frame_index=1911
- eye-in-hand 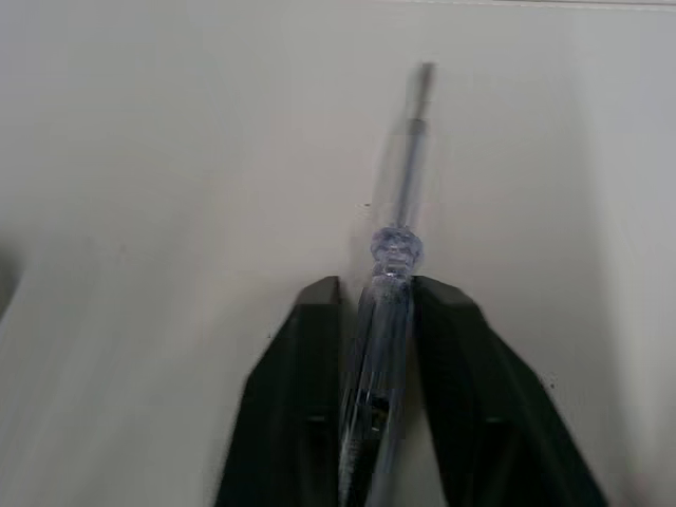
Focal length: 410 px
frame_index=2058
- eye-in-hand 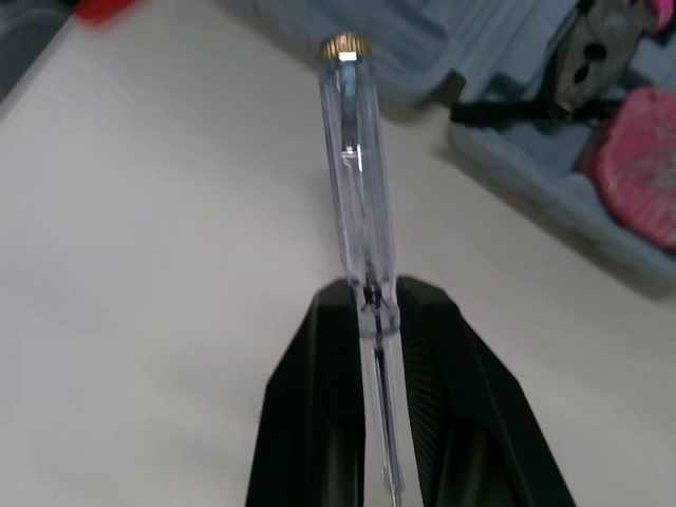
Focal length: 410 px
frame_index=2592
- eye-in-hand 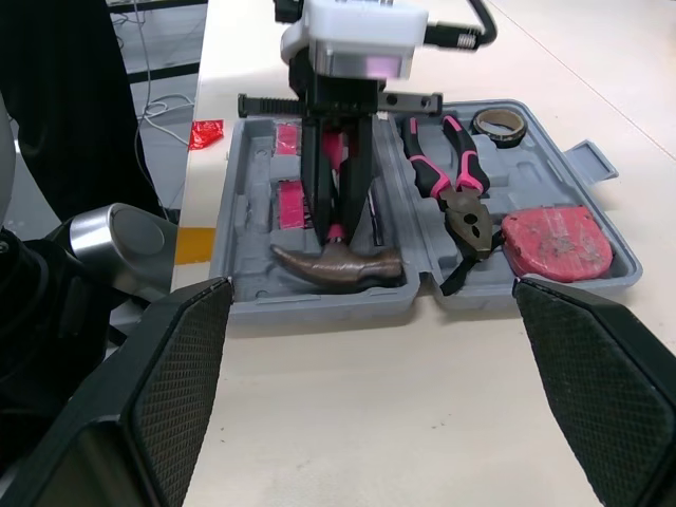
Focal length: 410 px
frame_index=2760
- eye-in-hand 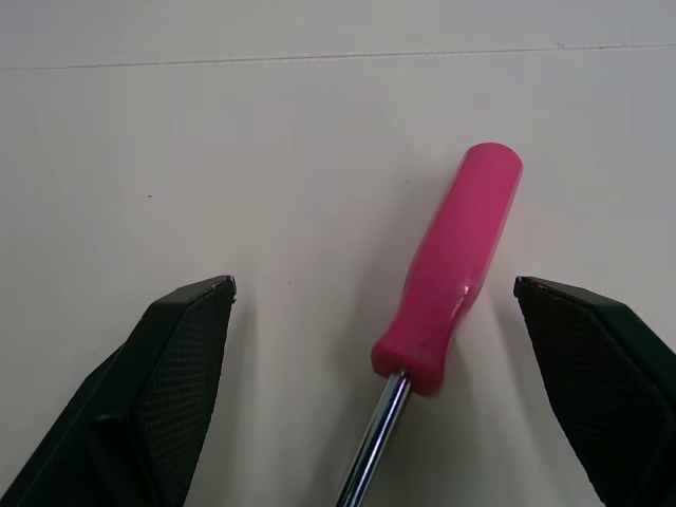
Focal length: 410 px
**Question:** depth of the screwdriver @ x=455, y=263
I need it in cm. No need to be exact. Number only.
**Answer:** 11

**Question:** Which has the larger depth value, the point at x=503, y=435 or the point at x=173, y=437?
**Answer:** point at x=503, y=435

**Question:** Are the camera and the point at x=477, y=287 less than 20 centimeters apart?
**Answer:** Yes.

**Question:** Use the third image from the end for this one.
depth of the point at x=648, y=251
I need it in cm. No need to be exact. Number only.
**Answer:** 15

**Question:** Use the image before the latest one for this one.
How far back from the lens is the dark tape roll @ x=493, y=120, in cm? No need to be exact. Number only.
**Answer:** 34

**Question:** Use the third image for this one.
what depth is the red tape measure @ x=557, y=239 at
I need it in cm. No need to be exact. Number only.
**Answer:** 24

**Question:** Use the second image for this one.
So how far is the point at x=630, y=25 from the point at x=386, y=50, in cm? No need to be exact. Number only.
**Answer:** 10

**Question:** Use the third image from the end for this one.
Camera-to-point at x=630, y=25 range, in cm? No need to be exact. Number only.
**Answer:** 16

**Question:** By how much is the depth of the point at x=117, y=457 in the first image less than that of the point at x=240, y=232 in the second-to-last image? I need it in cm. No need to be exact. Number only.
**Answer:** 18

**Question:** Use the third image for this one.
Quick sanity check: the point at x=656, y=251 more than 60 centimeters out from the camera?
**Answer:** No.

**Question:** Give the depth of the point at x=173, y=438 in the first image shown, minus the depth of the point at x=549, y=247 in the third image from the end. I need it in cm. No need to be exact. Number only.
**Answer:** -7

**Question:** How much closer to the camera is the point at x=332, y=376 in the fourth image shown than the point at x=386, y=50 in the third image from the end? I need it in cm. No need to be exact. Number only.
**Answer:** 5

